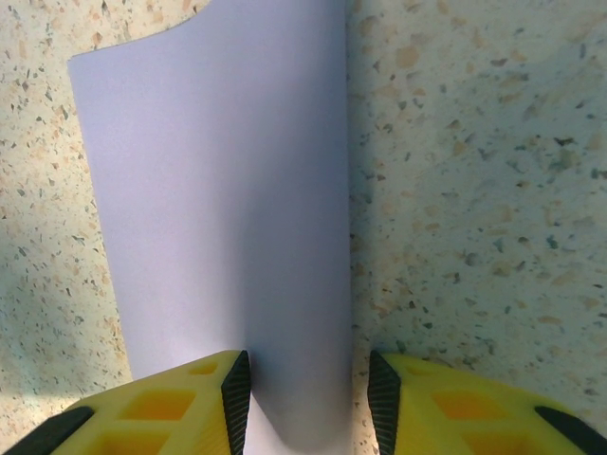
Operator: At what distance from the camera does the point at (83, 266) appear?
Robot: About 13.6 cm.
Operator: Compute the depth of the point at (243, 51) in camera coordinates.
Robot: About 8.5 cm.
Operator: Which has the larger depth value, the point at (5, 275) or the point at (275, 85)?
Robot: The point at (5, 275).
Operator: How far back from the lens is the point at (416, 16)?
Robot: About 7.0 cm.
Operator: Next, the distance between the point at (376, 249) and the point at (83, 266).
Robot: About 11.1 cm.
